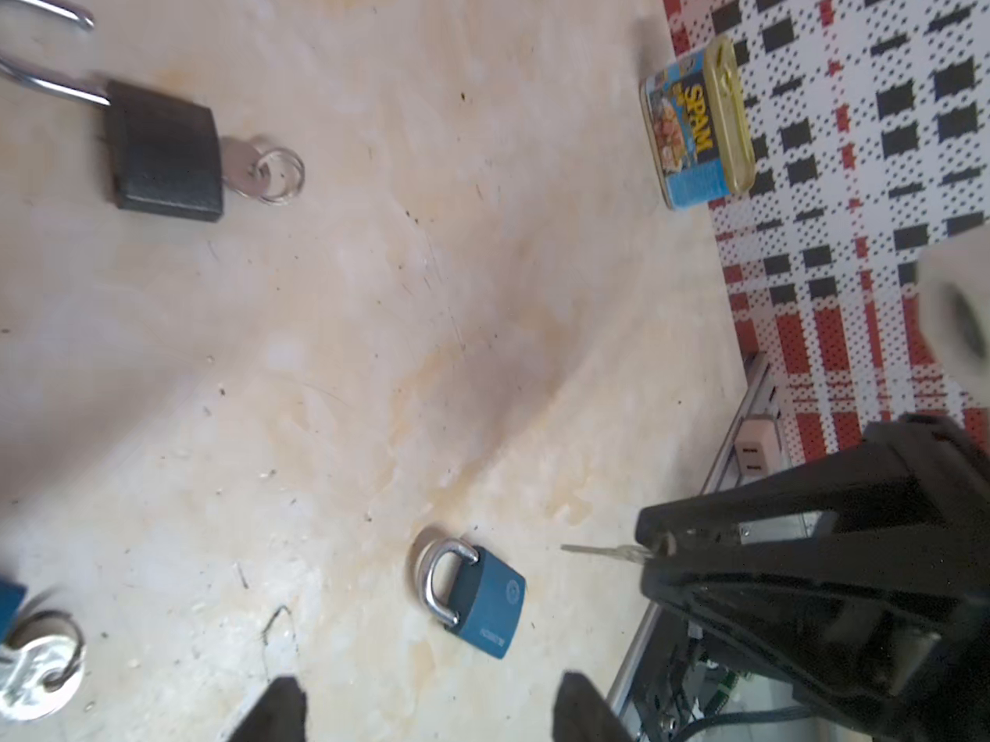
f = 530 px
Left/right direction to push the tin can at pixel column 691, row 94 to the padlock at pixel column 483, row 612: left.
In this shot, the vertical image direction of the tin can at pixel column 691, row 94 with respect to the padlock at pixel column 483, row 612 is up.
Compared with the padlock at pixel column 483, row 612, the tin can at pixel column 691, row 94 is, in distance from the camera, farther.
